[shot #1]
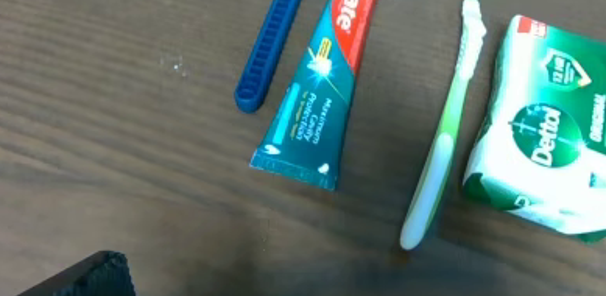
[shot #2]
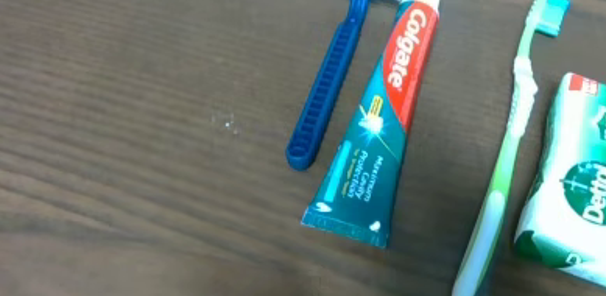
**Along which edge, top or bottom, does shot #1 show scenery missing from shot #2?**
bottom

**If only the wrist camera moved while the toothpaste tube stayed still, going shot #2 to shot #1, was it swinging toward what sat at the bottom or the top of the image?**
the bottom

